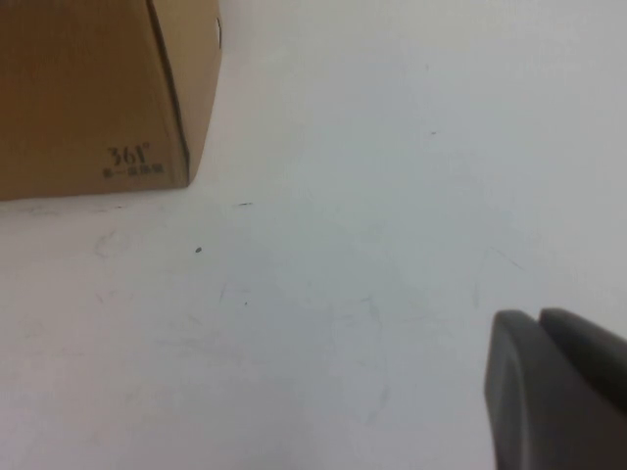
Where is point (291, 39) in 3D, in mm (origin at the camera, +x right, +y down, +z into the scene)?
(-13, -191, 559)

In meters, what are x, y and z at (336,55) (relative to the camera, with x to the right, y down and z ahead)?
(0.028, -0.166, 0.526)

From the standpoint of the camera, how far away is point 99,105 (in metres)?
0.339

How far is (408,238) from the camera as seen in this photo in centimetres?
33.7

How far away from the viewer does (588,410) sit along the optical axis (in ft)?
0.258

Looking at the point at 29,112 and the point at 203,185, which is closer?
the point at 29,112

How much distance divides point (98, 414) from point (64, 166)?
0.173m

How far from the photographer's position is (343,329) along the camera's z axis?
28.9 centimetres

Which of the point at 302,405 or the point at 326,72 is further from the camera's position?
the point at 326,72

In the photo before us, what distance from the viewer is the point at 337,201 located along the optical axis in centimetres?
36.7

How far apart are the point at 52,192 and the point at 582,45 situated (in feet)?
1.456

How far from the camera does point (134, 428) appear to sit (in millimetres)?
255

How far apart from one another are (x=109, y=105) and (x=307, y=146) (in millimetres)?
138

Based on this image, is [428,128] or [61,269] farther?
[428,128]

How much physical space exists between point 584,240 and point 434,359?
122 millimetres

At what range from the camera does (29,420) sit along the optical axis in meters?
0.261

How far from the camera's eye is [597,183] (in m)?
0.365

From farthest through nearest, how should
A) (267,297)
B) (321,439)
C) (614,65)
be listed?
(614,65)
(267,297)
(321,439)

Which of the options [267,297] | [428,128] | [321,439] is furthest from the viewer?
[428,128]

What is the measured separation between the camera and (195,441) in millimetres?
249

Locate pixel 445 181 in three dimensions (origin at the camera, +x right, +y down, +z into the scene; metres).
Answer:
(0.089, -0.038, 0.375)

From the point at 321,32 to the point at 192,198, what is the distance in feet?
0.890
